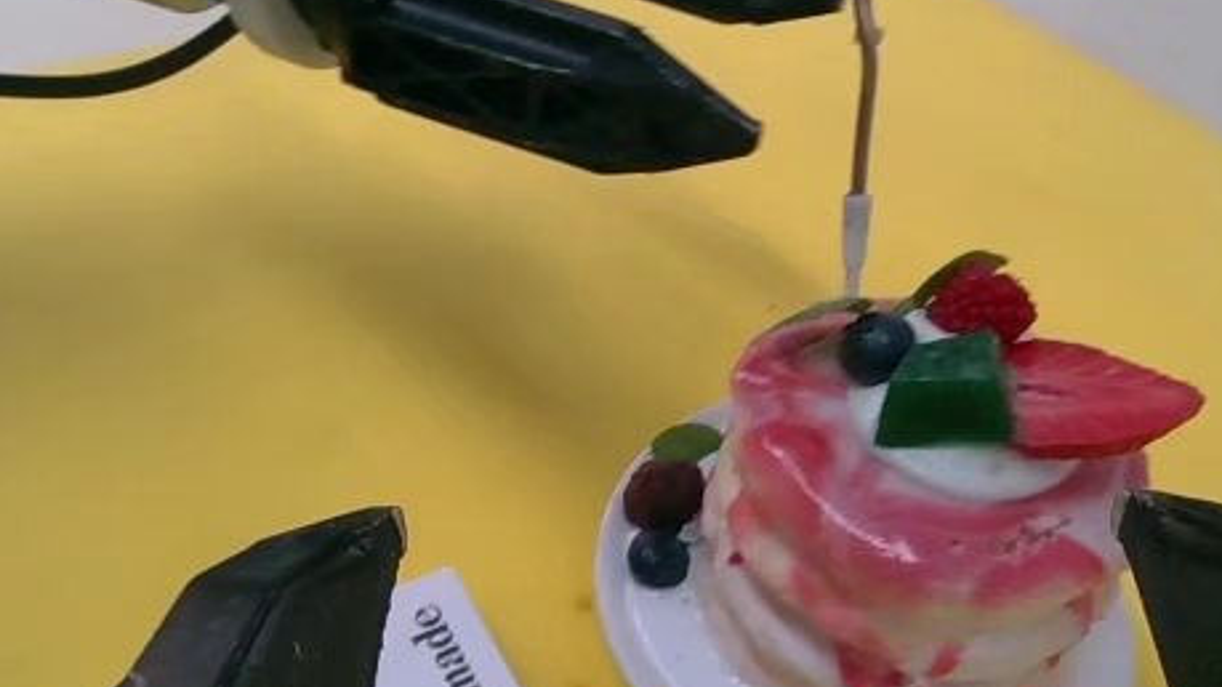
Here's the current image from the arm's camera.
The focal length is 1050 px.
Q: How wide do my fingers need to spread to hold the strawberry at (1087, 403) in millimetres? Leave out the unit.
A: 32
